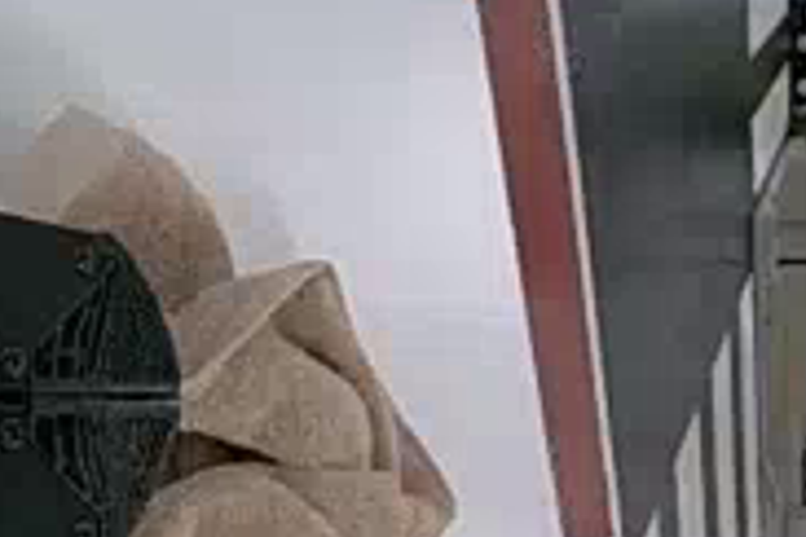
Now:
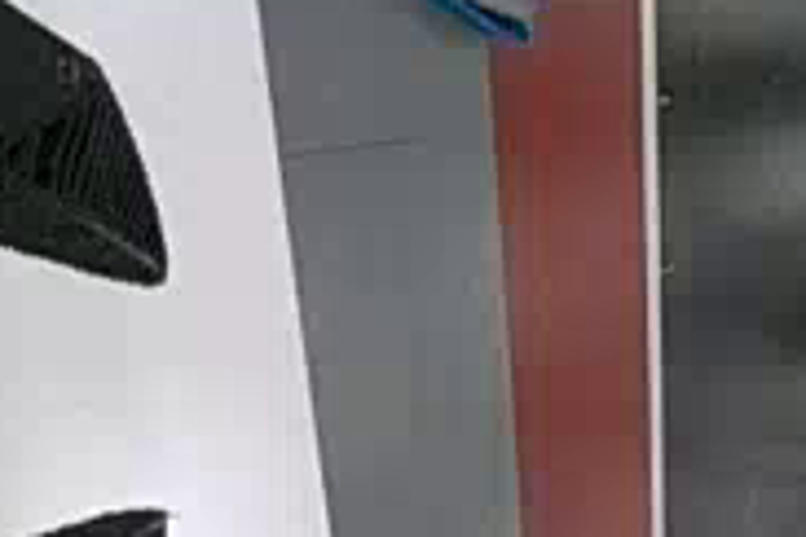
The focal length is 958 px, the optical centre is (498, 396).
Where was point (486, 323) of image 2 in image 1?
hidden
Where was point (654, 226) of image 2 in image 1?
[555, 8]
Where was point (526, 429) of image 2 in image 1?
hidden
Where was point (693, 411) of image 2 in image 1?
[608, 195]
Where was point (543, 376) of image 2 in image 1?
hidden
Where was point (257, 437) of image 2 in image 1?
[447, 27]
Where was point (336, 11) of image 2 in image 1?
out of view
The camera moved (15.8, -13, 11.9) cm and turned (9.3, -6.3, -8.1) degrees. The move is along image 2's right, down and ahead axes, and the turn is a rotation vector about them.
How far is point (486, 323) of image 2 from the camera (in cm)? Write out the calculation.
Same point in image 1: hidden, so can't triangulate
Depth by eye ≈ 210.6 cm
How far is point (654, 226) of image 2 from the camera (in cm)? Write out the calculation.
Same point in image 1: (555, 8)
Lens distortion: small
With the camera's turn undone = (555, 8) rotated by (-9.3, 6.3, 8.1) degrees = (698, 193)
Shift in x = 698 − 654 = 44 px
Pixels from centre = 698 − 498 = 200 px
Depth = (focal length × move right − pixels from centre × move ahead) ÷ shift = (958 × 15.8 − 200 × 11.9) ÷ 44 = (15136.4 − 2380) ÷ 44 = 12756.4 ÷ 44 = 289.9 cm
